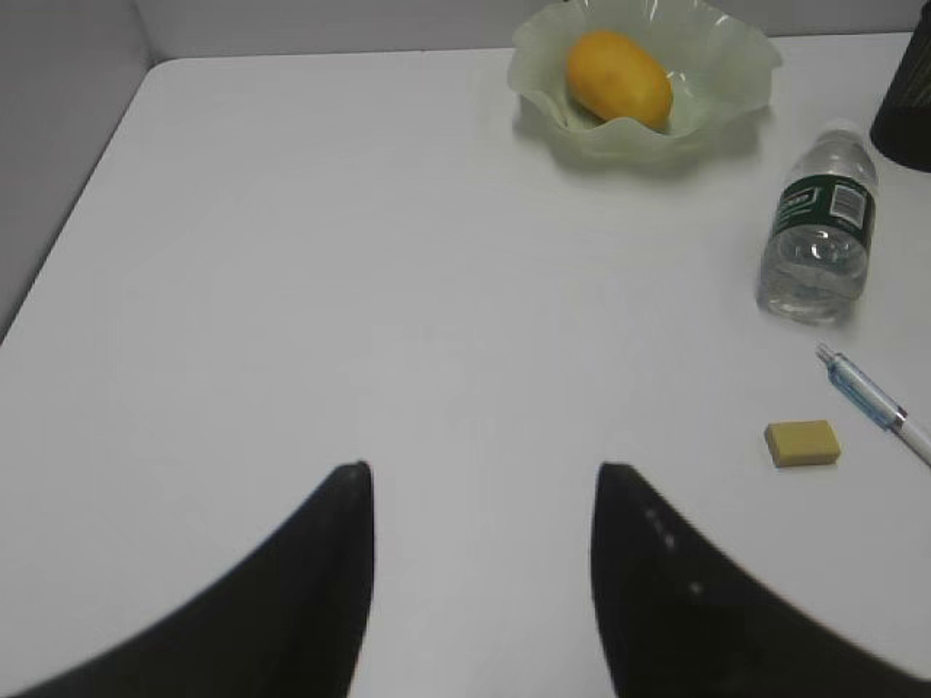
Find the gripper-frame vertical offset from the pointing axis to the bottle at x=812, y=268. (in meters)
Down by 0.044 m
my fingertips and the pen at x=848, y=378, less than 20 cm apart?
No
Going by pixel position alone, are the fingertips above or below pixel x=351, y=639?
Above
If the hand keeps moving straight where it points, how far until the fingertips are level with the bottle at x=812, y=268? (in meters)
~0.305 m
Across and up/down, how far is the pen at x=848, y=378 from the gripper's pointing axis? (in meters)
Right by 0.214 m and down by 0.101 m
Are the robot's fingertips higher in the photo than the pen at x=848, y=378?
No
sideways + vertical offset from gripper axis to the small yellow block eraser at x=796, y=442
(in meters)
Right by 0.171 m and down by 0.119 m
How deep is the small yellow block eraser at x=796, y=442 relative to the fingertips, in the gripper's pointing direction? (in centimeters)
~23.6 cm
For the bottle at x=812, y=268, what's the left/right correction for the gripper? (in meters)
Right by 0.197 m
